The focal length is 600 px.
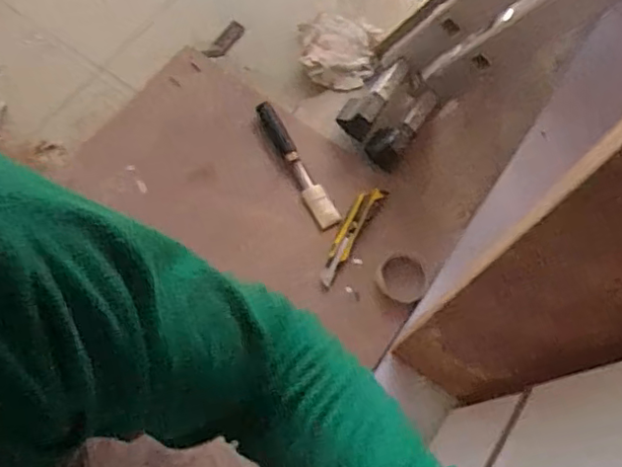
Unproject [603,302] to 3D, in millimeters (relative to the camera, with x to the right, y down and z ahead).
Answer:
(201, 47, 400)

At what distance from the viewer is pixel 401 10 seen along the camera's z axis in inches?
48.60

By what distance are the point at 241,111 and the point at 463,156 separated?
40.1cm

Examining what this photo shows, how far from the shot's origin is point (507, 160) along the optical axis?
1.028 m

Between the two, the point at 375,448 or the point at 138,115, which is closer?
the point at 375,448

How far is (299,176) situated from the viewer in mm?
1037

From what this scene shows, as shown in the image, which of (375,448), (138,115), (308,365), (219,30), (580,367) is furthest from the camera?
(219,30)

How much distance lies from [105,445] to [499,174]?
0.749 meters

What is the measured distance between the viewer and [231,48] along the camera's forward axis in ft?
3.859

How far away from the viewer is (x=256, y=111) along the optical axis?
1.055 meters

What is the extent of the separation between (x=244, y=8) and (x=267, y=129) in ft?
1.104

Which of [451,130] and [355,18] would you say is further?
[355,18]

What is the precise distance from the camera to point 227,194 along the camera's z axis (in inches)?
40.65

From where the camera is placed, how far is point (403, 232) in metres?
1.000

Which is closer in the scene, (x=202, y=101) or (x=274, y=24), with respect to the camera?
(x=202, y=101)

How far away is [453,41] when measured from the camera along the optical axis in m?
0.944

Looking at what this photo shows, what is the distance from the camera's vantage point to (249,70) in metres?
1.159

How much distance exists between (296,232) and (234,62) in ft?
1.245

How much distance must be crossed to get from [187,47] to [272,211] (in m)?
0.381

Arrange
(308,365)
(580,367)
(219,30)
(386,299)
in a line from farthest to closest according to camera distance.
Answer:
(219,30) > (386,299) > (580,367) > (308,365)

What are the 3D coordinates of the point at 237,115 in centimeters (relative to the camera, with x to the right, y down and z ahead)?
(-13.0, -20.9, 107.1)

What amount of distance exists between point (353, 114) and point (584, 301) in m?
0.672

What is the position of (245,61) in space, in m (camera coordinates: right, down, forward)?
(-0.124, -0.330, 1.164)
